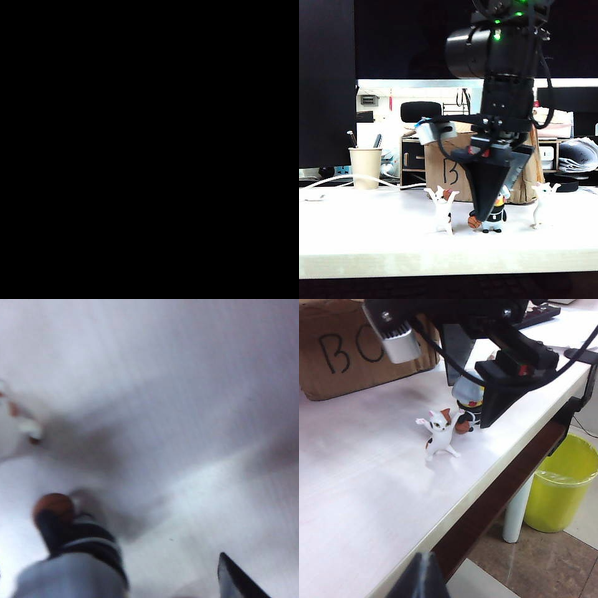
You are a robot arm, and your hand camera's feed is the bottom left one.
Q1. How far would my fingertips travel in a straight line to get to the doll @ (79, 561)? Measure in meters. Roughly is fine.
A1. 0.02 meters

